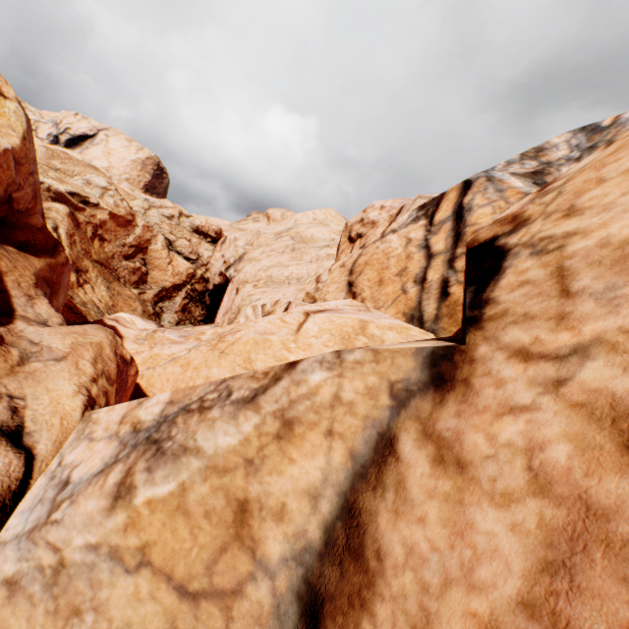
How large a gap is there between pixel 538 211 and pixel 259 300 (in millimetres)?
14671

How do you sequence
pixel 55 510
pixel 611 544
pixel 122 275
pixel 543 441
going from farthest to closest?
pixel 122 275
pixel 55 510
pixel 543 441
pixel 611 544

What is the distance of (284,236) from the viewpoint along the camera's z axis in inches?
976

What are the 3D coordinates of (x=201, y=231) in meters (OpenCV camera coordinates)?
(-10.86, -8.02, 30.36)

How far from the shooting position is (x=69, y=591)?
3.67 meters

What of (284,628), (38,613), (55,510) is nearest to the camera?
(284,628)

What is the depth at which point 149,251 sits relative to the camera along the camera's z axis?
81.3 feet

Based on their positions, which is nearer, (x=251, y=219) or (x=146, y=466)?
(x=146, y=466)

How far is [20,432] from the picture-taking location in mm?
4988

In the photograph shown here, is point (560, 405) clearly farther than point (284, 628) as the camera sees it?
No

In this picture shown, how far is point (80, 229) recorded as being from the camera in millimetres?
19562

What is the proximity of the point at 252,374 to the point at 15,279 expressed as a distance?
22.8ft

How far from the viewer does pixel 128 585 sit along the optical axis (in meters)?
3.61

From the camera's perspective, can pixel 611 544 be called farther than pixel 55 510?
No

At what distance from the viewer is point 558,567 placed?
1.76m

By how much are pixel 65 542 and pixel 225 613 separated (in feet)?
7.21

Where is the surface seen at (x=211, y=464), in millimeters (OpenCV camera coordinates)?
(-1292, 1886, 3957)

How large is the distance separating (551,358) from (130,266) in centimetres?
2663

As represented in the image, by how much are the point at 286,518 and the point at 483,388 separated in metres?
2.54

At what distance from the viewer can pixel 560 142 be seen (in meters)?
12.3

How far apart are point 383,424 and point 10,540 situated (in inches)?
198

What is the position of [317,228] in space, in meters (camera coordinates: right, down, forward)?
(0.29, -7.14, 26.09)

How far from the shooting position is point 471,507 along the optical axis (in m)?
2.35
